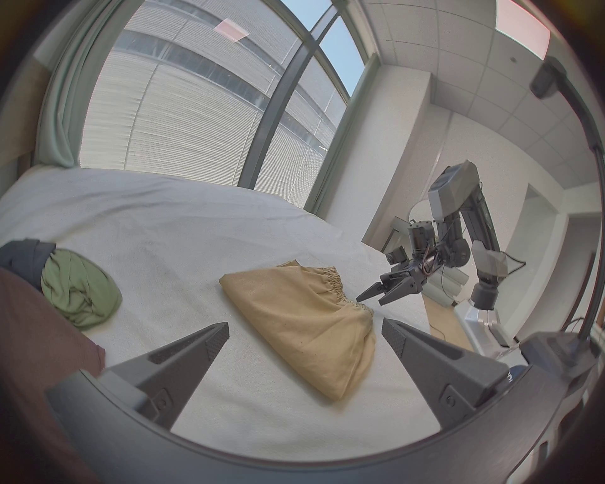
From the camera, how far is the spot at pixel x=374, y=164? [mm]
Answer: 1831 millimeters
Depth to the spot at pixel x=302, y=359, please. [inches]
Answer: 6.9 inches
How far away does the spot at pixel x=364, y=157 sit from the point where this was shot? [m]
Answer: 1.867 meters
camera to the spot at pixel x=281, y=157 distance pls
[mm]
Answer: 1561 millimeters
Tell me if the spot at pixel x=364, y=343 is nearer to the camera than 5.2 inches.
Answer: no
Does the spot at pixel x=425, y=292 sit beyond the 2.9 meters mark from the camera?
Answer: no
